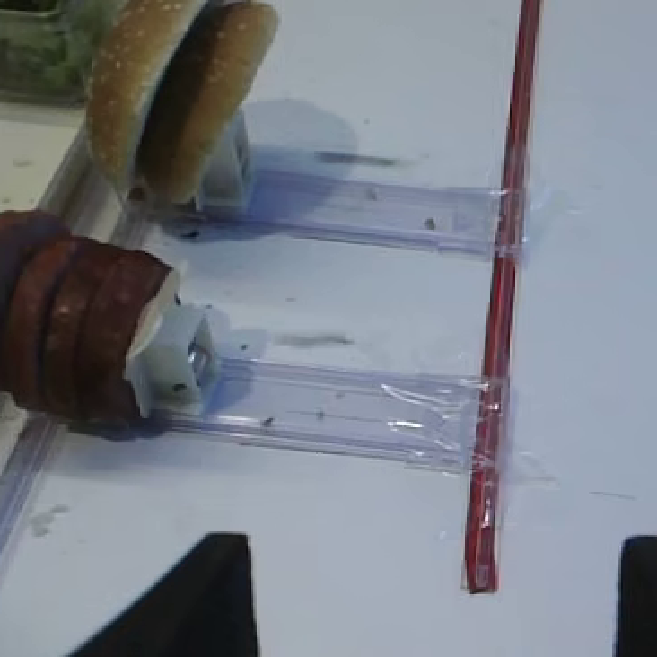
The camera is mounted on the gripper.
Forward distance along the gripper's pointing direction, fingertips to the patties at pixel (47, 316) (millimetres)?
roughly 178 mm
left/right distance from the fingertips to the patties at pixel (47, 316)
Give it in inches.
left 5.0 in
